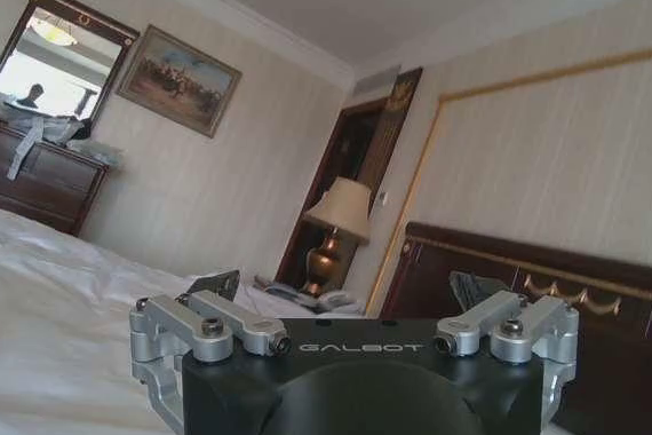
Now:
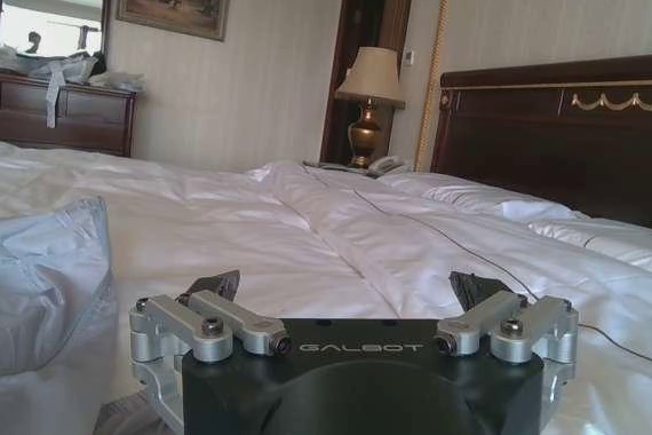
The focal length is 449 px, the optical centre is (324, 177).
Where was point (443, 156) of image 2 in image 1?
[394, 305]
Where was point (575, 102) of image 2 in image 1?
[528, 284]
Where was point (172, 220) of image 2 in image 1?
[65, 326]
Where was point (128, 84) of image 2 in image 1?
[105, 156]
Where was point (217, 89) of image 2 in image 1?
[193, 182]
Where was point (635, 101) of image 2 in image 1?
[583, 298]
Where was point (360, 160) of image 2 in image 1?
[313, 288]
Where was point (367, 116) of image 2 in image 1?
[330, 245]
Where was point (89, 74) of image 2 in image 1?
[70, 138]
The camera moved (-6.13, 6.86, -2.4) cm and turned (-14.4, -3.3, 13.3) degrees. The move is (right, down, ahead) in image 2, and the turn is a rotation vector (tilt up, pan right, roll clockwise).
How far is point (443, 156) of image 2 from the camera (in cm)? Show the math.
Same point in image 1: (394, 305)
Lens distortion: small
Corrected for the turn = (394, 305) rotated by (14.4, 3.3, -13.3) degrees = (432, 169)
Shift in y = 169 - 156 = 13 px
Pixels from centre = 169 - 177 = -8 px
Depth = (focal length * move down - pixels from centre * move ahead) / shift = (449 * 6.86 - (-8) * (-2.4)) / 13 = (3080.14 - 19.2) / 13 = 3060.94 / 13 = 235.5 cm
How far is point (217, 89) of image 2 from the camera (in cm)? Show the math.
Same point in image 1: (193, 182)
Lens distortion: small
Corrected for the turn = (193, 182) rotated by (14.4, 3.3, -13.3) degrees = (210, 97)
Shift in y = 97 - 89 = 8 px, too small to triangulate
Depth: about 370.4 cm
